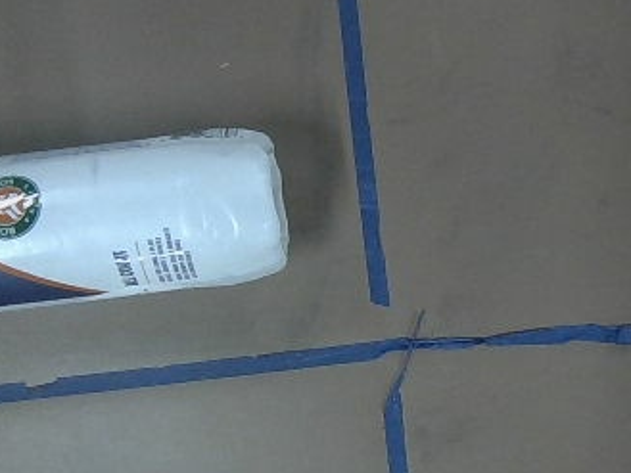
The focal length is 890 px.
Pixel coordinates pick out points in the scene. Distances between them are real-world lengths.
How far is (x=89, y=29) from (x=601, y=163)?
0.28m

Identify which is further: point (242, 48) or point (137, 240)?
point (242, 48)

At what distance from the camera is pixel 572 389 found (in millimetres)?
469

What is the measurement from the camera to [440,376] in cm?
47.3

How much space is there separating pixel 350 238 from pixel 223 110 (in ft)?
0.31

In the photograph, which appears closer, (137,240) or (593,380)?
(137,240)

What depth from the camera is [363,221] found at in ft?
1.56

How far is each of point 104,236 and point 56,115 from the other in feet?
0.34

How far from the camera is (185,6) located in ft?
1.57

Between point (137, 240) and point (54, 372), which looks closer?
point (137, 240)

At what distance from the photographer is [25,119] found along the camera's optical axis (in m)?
0.48

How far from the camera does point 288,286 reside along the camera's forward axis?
0.48 meters

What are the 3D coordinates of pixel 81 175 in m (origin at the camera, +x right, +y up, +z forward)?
(-0.102, 0.027, 0.411)

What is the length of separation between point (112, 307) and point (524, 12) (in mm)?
267

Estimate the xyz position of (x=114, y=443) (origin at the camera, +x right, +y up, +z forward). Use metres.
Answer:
(-0.106, -0.110, 0.483)

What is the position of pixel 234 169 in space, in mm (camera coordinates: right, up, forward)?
(-35, 30, 408)

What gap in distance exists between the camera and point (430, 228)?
1.551 feet

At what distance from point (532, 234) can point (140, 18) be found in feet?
0.76

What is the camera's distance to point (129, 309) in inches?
18.98

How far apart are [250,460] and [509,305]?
6.39 inches

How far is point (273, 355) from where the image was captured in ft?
1.57
